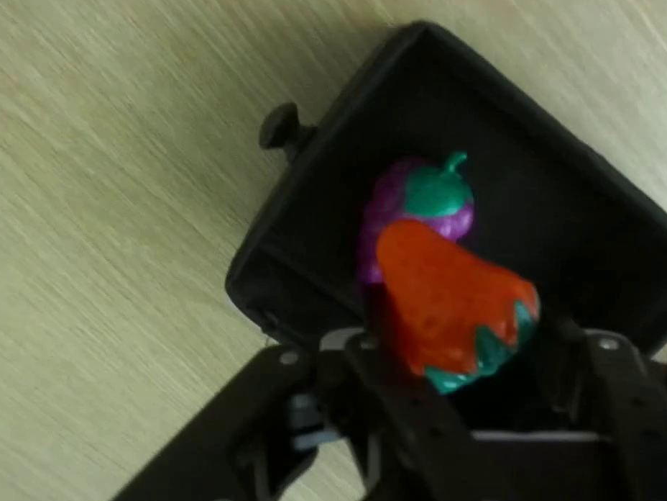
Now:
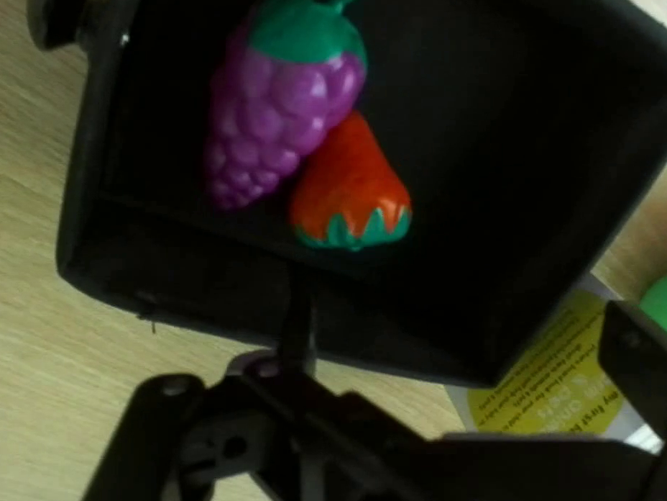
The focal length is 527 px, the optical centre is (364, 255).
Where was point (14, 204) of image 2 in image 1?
[188, 243]
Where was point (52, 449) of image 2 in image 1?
[145, 430]
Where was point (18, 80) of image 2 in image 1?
[220, 166]
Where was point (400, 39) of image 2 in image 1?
[486, 191]
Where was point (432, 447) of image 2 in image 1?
on the gripper
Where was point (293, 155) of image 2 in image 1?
moved
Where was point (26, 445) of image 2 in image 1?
[129, 421]
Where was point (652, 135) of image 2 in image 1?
out of view
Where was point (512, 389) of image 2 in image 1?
hidden
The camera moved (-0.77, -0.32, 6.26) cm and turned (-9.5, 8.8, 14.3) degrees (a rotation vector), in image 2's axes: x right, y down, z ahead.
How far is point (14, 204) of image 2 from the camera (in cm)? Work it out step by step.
In image 1: (188, 243)
Lens distortion: small
With the camera's turn undone = (188, 243) rotated by (9.5, -8.8, -14.3) degrees = (82, 210)
Disparity in x = 82 − 14 = 68 px
Pixels from centre = 82 − 364 = -282 px
Depth = (focal length × move right − pixels from centre × move ahead) / disparity = (527 × (-0.77) − (-282) × 6.26) / 68 = (-405.79 − (-1765.32)) / 68 = 1359.53 / 68 = 20.0 cm
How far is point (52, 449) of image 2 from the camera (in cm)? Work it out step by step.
In image 1: (145, 430)
Lens distortion: small
With the camera's turn undone = (145, 430) rotated by (9.5, -8.8, -14.3) degrees = (100, 406)
Disparity in x = 100 − 52 = 48 px
Pixels from centre = 100 − 364 = -264 px
Depth = (focal length × move right − pixels from centre × move ahead) / disparity = (527 × (-0.77) − (-264) × 6.26) / 48 = (-405.79 − (-1652.64)) / 48 = 1246.85 / 48 = 26.0 cm
